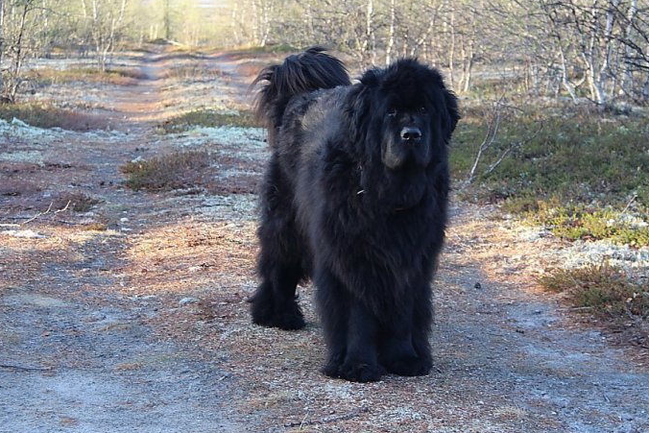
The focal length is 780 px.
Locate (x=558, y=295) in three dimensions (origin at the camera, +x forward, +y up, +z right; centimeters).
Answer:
(727, -73, 216)

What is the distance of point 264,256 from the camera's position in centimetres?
608

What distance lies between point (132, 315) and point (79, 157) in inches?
405

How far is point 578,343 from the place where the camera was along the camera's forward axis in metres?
5.96

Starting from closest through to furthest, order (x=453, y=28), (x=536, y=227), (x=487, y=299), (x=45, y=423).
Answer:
(x=45, y=423) < (x=487, y=299) < (x=536, y=227) < (x=453, y=28)

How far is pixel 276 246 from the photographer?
592 cm

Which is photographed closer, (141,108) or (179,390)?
(179,390)

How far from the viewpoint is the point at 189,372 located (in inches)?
193

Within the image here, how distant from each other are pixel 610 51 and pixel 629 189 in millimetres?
7011

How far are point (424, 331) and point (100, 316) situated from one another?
8.84ft

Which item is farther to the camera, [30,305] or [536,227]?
[536,227]

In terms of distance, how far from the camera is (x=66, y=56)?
5552 cm

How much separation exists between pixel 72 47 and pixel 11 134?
125 ft

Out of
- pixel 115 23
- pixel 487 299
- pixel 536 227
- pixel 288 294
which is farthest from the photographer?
pixel 115 23

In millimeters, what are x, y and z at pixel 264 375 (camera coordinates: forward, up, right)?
(4857, -993, -375)

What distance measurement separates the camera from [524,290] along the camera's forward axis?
7527 millimetres

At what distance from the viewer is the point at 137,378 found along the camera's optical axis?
187 inches

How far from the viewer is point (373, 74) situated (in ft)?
15.2

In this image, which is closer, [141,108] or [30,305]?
[30,305]

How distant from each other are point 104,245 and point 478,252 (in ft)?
14.1

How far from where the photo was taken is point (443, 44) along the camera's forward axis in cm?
2775

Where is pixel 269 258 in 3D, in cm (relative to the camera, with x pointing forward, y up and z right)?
(604, -33, -43)

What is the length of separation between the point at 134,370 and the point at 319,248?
1403 mm
